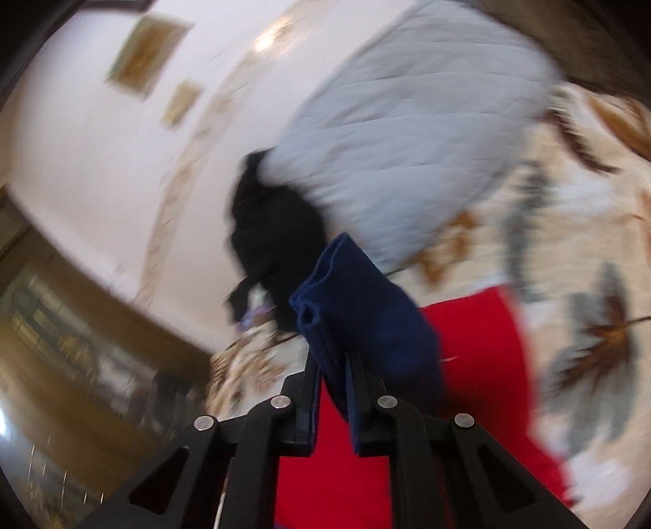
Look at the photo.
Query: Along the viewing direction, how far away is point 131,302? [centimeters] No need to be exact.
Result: 100 centimeters
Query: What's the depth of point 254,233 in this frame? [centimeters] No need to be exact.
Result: 64 centimeters
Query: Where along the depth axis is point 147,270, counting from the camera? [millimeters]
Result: 991 millimeters
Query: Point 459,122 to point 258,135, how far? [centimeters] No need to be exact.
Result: 61 centimeters
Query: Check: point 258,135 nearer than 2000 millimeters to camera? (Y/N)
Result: Y
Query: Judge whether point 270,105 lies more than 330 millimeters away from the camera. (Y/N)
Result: Y
